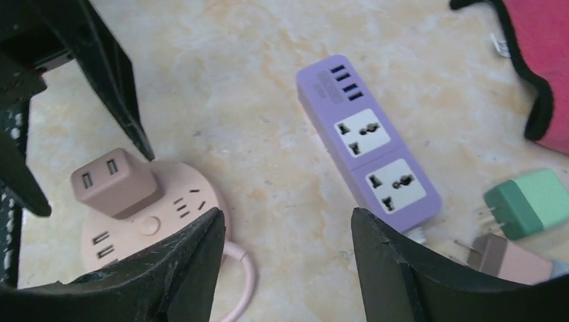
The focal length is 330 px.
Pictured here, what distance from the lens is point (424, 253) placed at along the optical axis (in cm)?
9.1

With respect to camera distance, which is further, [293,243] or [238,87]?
[238,87]

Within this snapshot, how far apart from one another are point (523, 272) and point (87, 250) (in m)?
0.308

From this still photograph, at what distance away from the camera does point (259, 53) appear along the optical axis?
0.340 meters

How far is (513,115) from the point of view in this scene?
0.928ft

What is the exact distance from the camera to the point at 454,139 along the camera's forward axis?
0.280 m

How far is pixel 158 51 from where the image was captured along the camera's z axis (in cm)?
35.7

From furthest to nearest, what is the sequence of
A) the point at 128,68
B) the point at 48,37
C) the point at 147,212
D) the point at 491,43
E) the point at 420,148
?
1. the point at 491,43
2. the point at 420,148
3. the point at 147,212
4. the point at 128,68
5. the point at 48,37

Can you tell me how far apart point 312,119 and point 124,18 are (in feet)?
0.835

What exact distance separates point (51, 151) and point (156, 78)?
12.0 centimetres

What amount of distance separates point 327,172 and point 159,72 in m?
0.202

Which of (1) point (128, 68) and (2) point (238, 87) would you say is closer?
(1) point (128, 68)

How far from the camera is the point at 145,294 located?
0.231 feet

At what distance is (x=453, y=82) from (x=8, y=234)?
1.372ft

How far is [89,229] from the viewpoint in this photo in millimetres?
257

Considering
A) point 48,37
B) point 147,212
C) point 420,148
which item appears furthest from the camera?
point 420,148

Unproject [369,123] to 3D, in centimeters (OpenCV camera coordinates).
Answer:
(6.7, -2.9, 26.2)

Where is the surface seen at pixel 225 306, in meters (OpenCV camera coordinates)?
(-0.045, 0.110, 0.251)

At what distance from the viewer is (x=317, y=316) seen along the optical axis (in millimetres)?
240

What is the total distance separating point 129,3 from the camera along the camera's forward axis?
0.391 m

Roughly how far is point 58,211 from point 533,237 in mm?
394

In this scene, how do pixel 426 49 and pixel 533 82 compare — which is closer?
pixel 533 82

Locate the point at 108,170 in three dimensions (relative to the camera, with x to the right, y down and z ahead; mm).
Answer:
(-115, 6, 222)
